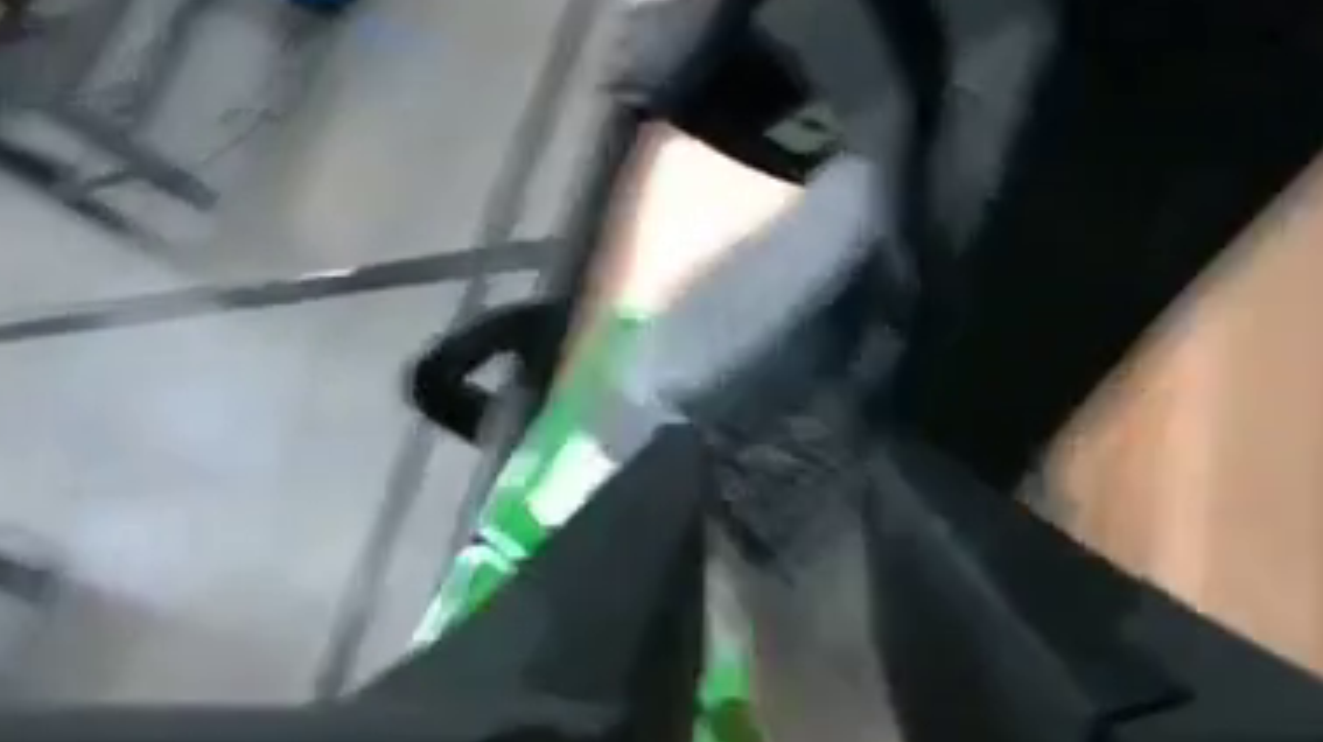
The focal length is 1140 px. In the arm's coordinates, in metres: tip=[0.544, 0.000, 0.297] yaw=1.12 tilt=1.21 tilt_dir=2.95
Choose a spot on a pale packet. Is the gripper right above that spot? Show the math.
Pale packet: at (806, 607)
Where the gripper would land: (848, 537)
Offset right in the picture ≈ -0.007 m
Offset up in the picture ≈ -0.003 m
Picture right, in the arm's axes = (cos(yaw), sin(yaw)) = (cos(1.12), sin(1.12)) = (0.436, 0.900)
Picture up, in the arm's axes = (-sin(yaw), cos(yaw)) = (-0.900, 0.436)
Move = offset right × picture right + offset up × picture up = -0.007 × (0.436, 0.900) + (-0.003) × (-0.900, 0.436) = (0.000, -0.008) m
Goal = tip + move = (0.544, 0.000) + (0.000, -0.008) = (0.544, -0.008) m
Distance to move = √(0.000² + (-0.008)²) = 0.008 m
Lined up (within 0.02 m)? 0.008 < 0.02, so yes
